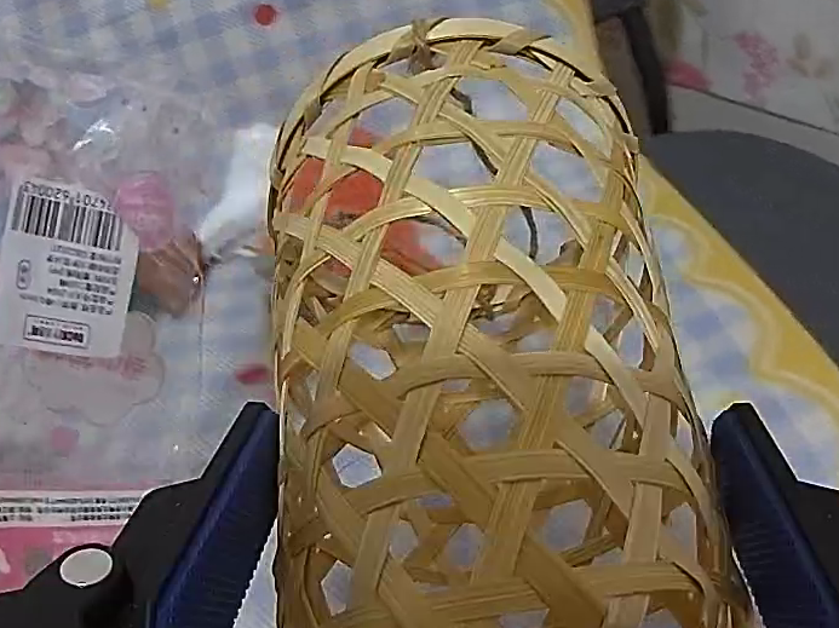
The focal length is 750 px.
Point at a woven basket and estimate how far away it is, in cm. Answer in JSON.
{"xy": [504, 575], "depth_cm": 8.5}
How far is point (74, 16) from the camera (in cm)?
43.3
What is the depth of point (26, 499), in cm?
15.1
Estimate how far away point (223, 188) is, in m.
0.502
